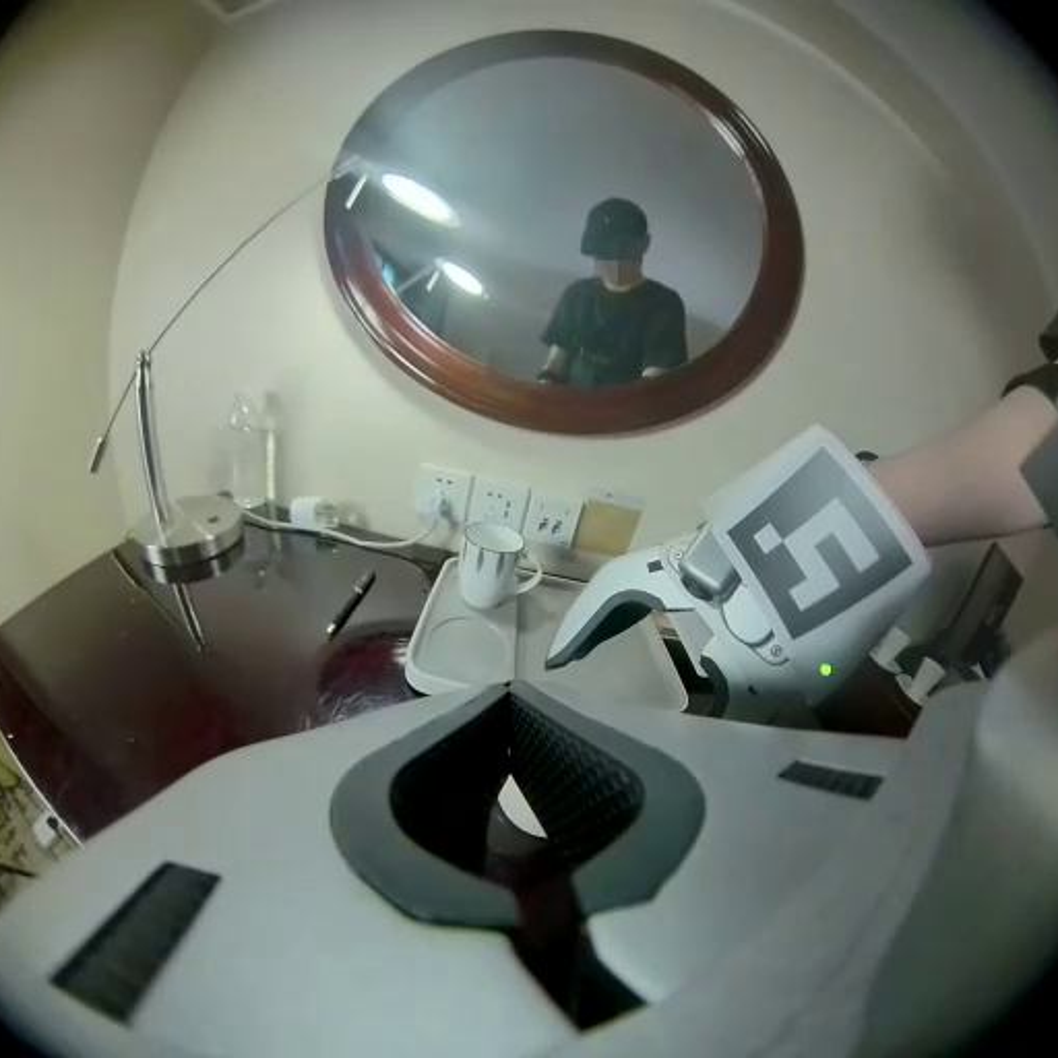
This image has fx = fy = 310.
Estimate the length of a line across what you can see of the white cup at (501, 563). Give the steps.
True size ≈ 10.4 cm
Edges: (501, 525), (501, 604)
Size in the image = 604 − 525 = 79 px
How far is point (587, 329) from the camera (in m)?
0.41
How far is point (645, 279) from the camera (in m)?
0.38
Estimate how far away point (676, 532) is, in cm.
53.6
